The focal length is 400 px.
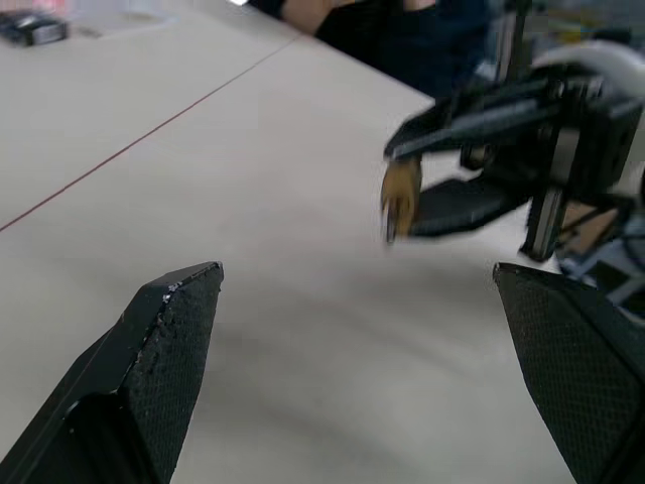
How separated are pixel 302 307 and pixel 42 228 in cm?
14.4

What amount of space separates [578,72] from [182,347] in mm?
167

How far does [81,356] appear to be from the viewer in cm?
6.2

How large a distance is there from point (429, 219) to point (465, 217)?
0.01 m

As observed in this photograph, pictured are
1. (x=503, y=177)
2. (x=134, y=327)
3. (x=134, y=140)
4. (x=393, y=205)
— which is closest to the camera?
(x=134, y=327)

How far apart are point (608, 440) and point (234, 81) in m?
0.43

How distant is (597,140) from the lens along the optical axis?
5.26 inches

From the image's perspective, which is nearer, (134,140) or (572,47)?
(572,47)

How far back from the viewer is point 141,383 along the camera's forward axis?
2.38 inches

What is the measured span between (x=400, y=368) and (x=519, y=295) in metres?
0.15

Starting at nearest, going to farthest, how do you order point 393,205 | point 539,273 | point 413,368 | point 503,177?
point 539,273 → point 393,205 → point 503,177 → point 413,368

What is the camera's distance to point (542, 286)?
3.15 inches

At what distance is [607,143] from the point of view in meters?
0.13

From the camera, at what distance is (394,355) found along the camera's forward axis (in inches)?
9.12

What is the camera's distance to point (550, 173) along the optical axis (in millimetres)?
149

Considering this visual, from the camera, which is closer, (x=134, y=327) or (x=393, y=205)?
(x=134, y=327)

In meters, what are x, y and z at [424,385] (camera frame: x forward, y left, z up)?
(0.224, -0.058, -0.081)

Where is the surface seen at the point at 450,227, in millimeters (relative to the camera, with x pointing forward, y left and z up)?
(137, -45, 5)

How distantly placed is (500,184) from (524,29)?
5.7cm

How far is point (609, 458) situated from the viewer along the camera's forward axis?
6.1 centimetres

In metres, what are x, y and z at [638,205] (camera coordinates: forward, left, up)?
(0.155, -0.125, 0.015)

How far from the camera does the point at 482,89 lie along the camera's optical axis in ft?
0.45

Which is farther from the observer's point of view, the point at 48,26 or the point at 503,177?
the point at 48,26
